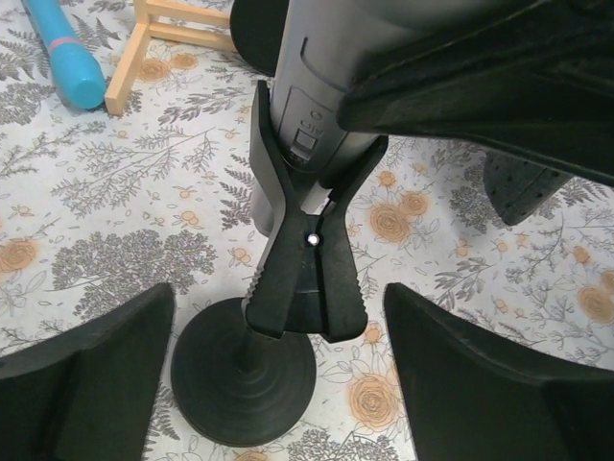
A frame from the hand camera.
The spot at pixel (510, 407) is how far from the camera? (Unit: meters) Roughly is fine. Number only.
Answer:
0.07
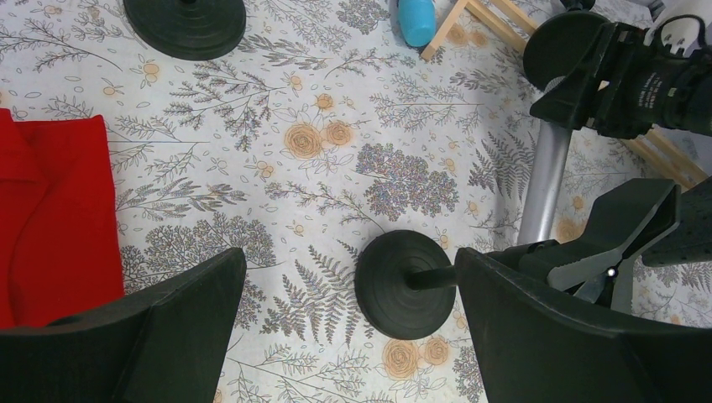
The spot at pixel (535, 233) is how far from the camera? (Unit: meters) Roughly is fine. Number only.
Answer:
0.40
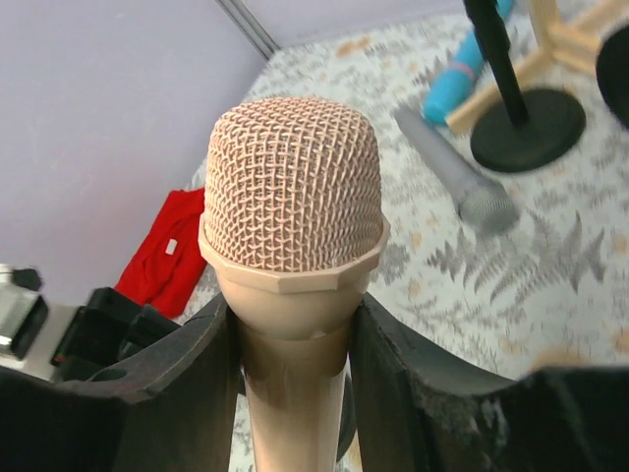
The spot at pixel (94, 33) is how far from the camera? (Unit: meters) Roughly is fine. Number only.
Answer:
0.75
